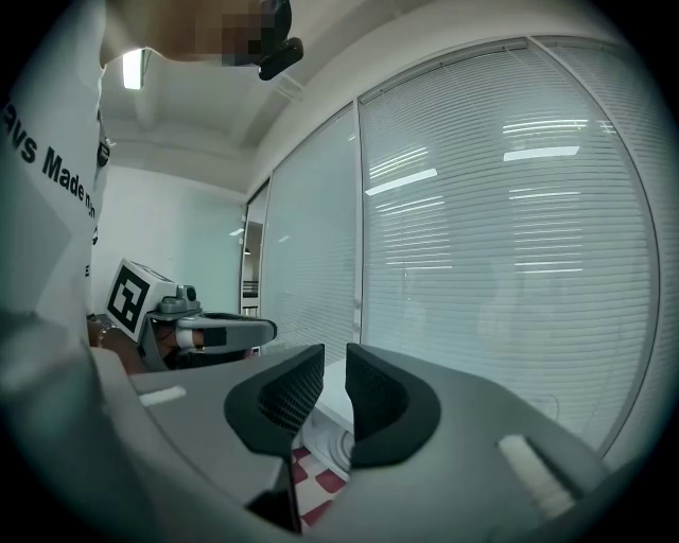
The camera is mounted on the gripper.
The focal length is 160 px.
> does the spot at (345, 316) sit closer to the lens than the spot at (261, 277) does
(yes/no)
yes
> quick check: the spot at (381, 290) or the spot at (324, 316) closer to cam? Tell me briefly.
The spot at (381, 290) sits closer.
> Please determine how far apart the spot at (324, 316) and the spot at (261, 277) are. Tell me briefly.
Just about 107.5 cm.
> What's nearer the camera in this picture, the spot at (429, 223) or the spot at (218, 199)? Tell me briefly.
Going with the spot at (429, 223).
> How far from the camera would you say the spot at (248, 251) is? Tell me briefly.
The camera is 243.8 cm from the spot at (248, 251).
